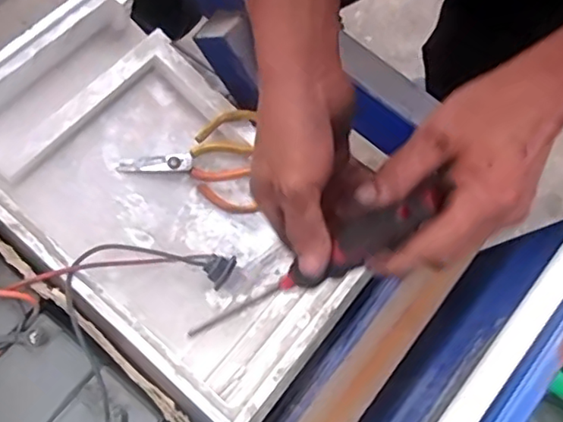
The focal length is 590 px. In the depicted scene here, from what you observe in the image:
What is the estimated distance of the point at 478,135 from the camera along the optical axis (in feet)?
1.107

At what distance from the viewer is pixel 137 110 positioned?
0.650 m

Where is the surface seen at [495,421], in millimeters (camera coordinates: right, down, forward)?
(139, 141, 416)

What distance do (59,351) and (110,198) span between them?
17.2 centimetres

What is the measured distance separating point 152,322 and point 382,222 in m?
0.298

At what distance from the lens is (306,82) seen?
35.7 centimetres

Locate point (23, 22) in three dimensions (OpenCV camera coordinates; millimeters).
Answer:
(-284, -207, 623)

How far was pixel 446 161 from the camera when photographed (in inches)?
13.68

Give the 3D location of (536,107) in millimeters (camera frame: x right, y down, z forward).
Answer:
(132, -55, 340)

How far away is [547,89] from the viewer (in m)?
0.342

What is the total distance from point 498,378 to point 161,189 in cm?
36.8

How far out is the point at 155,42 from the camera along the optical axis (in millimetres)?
652

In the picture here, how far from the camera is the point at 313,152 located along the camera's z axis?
35.9 centimetres

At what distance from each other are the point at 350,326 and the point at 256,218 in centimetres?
15.2

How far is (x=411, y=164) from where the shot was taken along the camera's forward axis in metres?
0.351

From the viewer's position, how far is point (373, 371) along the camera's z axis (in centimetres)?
54.2
